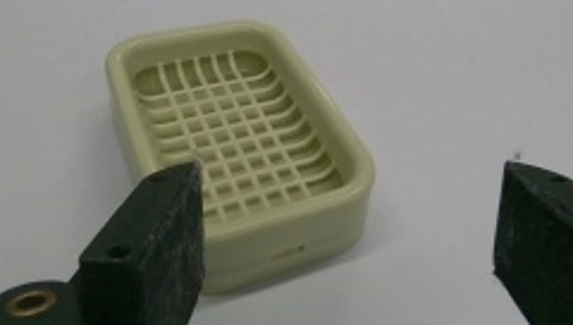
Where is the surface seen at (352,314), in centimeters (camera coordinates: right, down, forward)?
(2.4, 5.6, 18.9)

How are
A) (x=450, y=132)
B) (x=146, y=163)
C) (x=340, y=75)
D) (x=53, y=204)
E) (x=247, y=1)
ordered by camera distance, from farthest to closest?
(x=247, y=1)
(x=340, y=75)
(x=450, y=132)
(x=53, y=204)
(x=146, y=163)

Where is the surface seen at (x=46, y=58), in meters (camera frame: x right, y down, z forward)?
(-0.127, -0.055, 0.277)

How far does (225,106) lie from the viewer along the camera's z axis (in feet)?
0.800

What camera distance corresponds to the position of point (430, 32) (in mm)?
327

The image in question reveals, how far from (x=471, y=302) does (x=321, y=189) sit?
0.238ft

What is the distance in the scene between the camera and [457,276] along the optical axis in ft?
0.670

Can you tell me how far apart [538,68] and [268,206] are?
20.8cm

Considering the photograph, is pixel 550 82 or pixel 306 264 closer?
pixel 306 264

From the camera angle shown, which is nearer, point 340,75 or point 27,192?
point 27,192

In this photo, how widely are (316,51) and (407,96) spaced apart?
0.060 meters

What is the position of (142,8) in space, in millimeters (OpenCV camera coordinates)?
(-88, -94, 318)

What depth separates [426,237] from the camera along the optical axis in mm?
216

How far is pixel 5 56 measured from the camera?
276mm

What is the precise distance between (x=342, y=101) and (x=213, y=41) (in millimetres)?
73

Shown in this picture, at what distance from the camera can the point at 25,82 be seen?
0.262 meters

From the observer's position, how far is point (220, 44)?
25.5cm

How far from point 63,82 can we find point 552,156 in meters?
0.250

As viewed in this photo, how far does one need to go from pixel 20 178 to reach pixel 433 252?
0.176 m

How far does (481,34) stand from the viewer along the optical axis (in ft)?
1.083

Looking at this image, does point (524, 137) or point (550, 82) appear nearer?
point (524, 137)

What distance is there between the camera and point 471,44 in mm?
322

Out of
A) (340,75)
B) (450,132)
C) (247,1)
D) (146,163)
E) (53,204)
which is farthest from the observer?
(247,1)
